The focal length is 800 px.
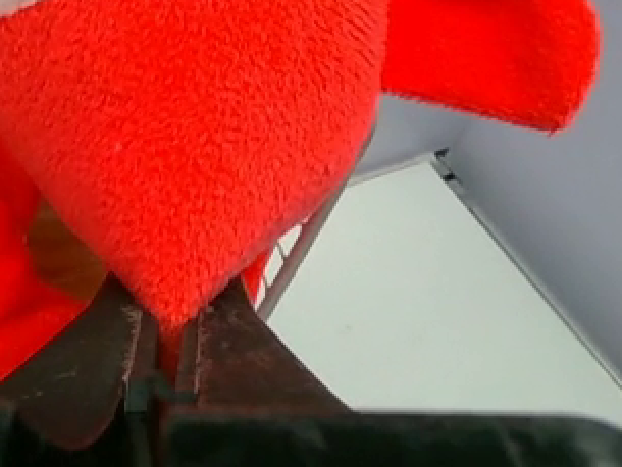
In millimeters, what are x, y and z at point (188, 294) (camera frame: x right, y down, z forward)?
(-17, 8, 108)

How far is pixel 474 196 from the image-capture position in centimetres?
92.1

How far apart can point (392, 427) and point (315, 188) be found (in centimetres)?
8.3

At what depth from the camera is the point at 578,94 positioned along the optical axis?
0.129m

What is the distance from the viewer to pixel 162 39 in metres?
0.104

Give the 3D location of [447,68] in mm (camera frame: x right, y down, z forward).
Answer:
(22, -27, 132)

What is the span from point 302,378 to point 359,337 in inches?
25.52

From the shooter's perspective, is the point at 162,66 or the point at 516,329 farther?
the point at 516,329

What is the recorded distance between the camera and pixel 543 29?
0.413 feet

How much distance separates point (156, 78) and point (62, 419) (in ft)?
0.169

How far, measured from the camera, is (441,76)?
133 mm

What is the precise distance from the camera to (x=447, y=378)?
0.737 meters

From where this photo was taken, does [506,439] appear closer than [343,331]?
Yes

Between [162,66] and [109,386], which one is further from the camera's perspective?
[162,66]

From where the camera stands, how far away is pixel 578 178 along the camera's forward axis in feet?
2.692

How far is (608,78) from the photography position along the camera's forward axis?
762 millimetres

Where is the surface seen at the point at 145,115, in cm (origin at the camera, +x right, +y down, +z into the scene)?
(-2.2, -1.6, 10.6)

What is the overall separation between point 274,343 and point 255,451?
0.205 ft

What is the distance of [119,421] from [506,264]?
80.9 cm

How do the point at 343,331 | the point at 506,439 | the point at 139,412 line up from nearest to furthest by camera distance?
the point at 506,439, the point at 139,412, the point at 343,331

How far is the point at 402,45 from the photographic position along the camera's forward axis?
13.1 centimetres

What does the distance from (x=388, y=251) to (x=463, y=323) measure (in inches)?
3.82

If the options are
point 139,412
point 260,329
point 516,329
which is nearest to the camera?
point 139,412
